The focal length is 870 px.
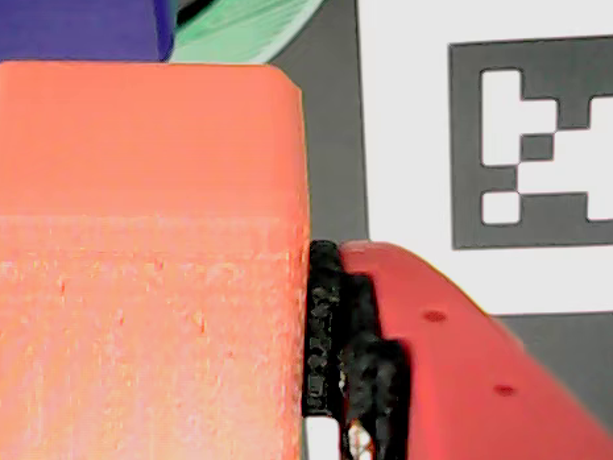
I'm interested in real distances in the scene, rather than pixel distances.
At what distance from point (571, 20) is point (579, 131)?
0.62 inches

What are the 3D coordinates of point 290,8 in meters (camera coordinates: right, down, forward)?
(-0.002, -0.029, 0.113)

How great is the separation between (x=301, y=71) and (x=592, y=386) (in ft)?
0.223

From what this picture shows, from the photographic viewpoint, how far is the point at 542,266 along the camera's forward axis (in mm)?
128

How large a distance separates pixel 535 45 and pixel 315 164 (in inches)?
1.35

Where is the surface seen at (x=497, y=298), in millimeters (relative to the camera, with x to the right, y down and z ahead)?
(29, 10, 130)

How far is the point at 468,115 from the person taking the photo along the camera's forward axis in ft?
0.394

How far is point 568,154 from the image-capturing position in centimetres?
12.2

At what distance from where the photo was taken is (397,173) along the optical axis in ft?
0.405

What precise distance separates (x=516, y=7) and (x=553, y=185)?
0.026 metres

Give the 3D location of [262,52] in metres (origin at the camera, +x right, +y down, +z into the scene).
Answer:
(-0.006, -0.024, 0.115)

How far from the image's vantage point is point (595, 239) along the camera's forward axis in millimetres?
127

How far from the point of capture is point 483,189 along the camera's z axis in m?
0.124

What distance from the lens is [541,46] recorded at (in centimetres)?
11.6

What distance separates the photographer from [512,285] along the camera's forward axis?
12.9cm

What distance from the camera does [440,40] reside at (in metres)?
0.116
